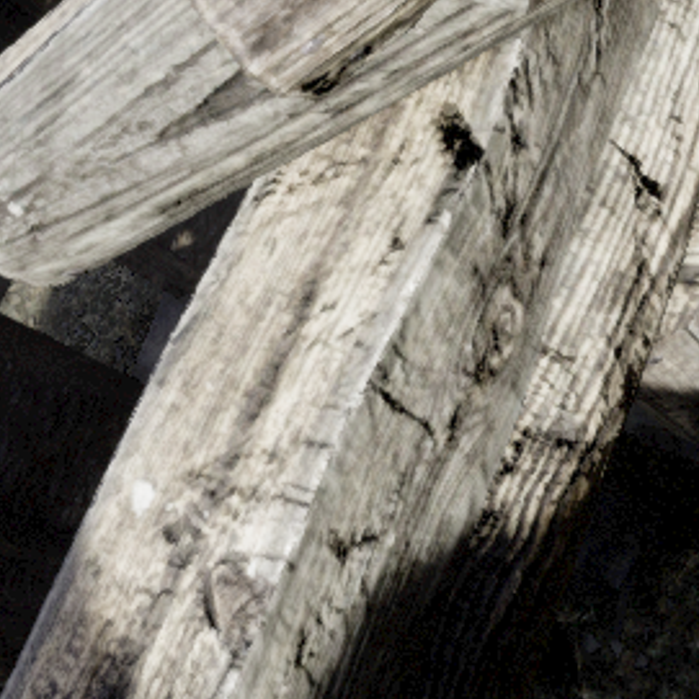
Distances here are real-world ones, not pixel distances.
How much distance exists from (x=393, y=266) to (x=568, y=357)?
0.45 m

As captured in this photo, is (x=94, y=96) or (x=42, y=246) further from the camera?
(x=42, y=246)

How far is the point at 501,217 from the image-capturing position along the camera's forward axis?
1.27 metres

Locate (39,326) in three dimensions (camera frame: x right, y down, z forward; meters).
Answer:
(-5.04, -0.43, 13.21)

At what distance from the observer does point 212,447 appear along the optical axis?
1252mm

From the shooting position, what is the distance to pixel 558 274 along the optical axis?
57.3 inches

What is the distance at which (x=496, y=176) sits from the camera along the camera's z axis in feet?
4.02

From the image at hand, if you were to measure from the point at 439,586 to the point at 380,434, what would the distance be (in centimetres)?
34

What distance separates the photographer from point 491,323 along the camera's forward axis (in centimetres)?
132

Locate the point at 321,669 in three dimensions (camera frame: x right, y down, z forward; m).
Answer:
(-0.04, 0.44, 1.23)

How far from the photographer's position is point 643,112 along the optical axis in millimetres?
1538

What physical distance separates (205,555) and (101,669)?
0.72ft

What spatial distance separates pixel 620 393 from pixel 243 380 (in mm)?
736

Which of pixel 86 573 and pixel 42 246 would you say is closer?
pixel 86 573

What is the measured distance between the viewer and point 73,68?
49.2 inches

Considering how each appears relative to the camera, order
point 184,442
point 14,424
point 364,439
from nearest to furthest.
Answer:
1. point 364,439
2. point 184,442
3. point 14,424

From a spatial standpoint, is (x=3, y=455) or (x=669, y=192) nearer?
(x=669, y=192)

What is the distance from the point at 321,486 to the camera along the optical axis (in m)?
1.15

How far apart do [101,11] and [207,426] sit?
2.17 ft

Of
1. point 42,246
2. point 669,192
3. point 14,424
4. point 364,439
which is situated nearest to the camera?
point 364,439

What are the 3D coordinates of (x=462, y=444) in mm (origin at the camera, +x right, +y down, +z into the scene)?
(177, 142, 1355)

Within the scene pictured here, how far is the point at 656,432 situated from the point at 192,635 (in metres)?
5.92

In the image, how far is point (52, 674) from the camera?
4.17 feet
